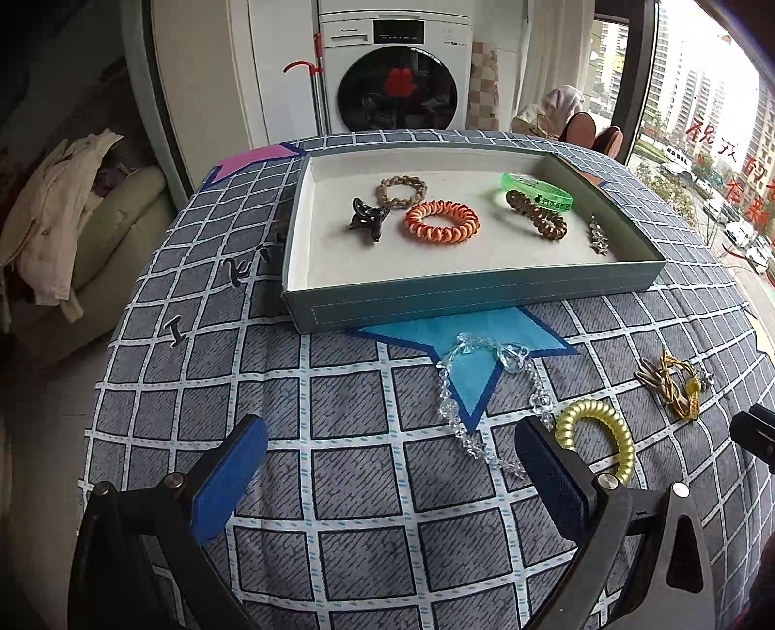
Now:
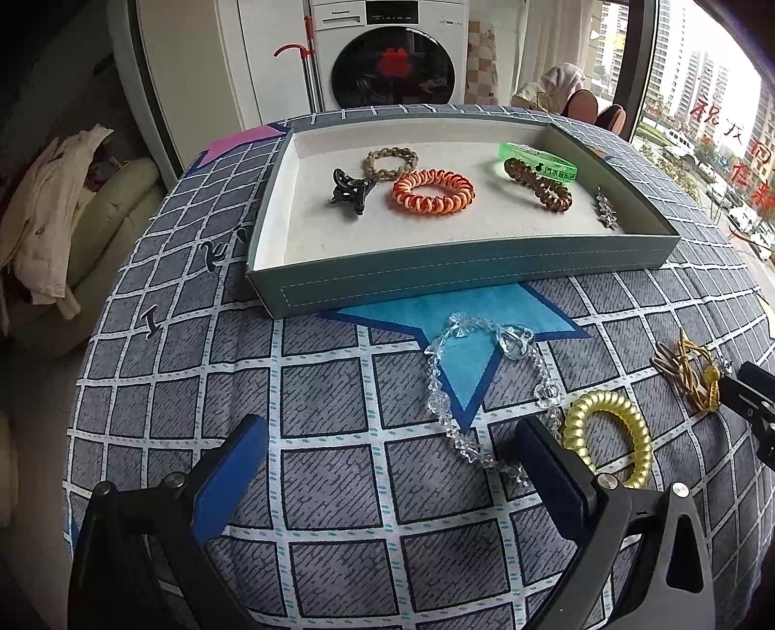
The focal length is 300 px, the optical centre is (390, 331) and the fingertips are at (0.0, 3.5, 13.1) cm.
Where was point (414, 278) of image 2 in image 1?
[427, 302]
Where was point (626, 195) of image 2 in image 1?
[617, 222]
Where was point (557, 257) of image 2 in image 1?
[551, 284]
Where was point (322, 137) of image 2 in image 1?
[337, 163]
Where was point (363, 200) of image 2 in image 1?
[379, 228]
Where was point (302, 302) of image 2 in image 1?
[329, 320]
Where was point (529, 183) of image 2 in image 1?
[528, 214]
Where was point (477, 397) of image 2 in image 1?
[481, 404]
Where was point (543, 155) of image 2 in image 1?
[542, 186]
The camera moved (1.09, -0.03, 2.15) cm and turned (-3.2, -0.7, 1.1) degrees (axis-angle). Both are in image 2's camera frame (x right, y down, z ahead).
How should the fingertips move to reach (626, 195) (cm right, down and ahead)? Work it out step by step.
Same point in image 1: (617, 222)
Lens distortion: too large to triangulate
Depth by eye ≈ 18.4 cm
Right of the camera ≈ 21.0 cm
Down from the camera ≈ -12.1 cm
Offset = (right, down, depth) - fingertips = (21.0, -12.1, 18.4) - (0.0, 3.5, 13.1) = (21.0, -15.6, 5.3) cm
Is that point where the fingertips would close? no
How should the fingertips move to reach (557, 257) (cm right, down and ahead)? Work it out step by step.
Same point in image 1: (551, 284)
Lens distortion: too large to triangulate
Depth by eye ≈ 14.0 cm
Right of the camera ≈ 9.0 cm
Down from the camera ≈ -4.0 cm
Offset = (right, down, depth) - fingertips = (9.0, -4.0, 14.0) - (0.0, 3.5, 13.1) = (9.0, -7.5, 0.9) cm
Is that point where the fingertips would close? no
